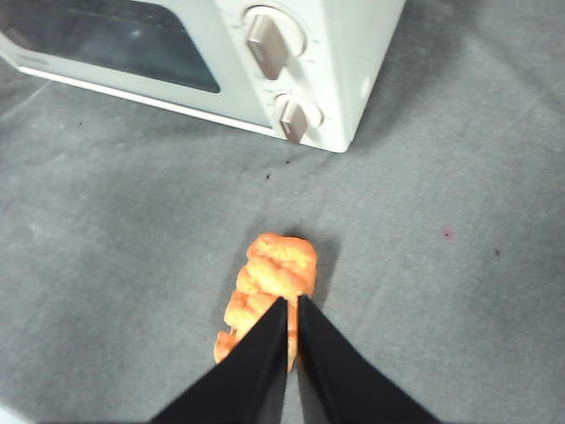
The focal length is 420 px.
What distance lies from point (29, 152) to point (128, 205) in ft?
0.458

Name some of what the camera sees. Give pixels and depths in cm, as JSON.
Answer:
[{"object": "bread", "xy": [269, 280], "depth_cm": 30.1}]

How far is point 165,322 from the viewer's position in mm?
346

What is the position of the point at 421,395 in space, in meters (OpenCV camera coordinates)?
(0.096, 0.127, 0.290)

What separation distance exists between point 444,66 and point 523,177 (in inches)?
4.87

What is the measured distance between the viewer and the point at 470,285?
0.309m

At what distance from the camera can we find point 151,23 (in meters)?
0.276

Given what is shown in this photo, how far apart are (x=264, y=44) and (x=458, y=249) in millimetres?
211

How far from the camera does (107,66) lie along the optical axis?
1.231 feet

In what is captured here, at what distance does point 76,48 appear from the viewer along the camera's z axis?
368 mm

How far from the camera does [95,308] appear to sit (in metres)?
0.363

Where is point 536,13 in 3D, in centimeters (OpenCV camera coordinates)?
(23.2, -18.2, 37.8)

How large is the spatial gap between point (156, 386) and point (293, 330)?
0.127 meters

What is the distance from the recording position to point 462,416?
0.281 metres

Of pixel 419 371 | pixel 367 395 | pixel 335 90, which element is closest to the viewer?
pixel 367 395

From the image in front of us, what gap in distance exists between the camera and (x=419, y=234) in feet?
1.081

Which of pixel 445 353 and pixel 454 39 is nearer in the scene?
pixel 445 353

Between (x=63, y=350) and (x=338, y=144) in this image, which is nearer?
(x=338, y=144)
